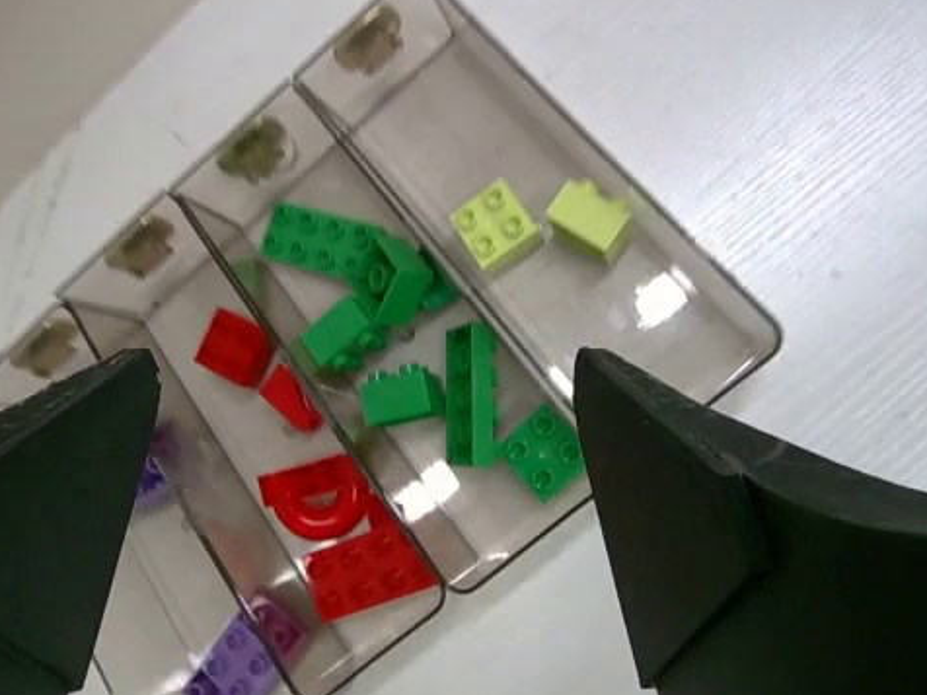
<question>Horizontally speaking, is the purple brick at (199, 690) right of the tool tip?</question>
<answer>no</answer>
<question>How much reach is still needed along the approach axis to get level with the green brick at (468, 343) (cm)?</question>
<answer>about 11.6 centimeters</answer>
<question>Tell me the sideways offset of the green brick at (468, 343) relative to the end effector. Use cm.</question>
<answer>right 4.2 centimeters</answer>
<question>Is the small green lego at (493, 226) at a distance of less than 12 centimeters from the tips of the gripper fingers?</question>
<answer>no</answer>
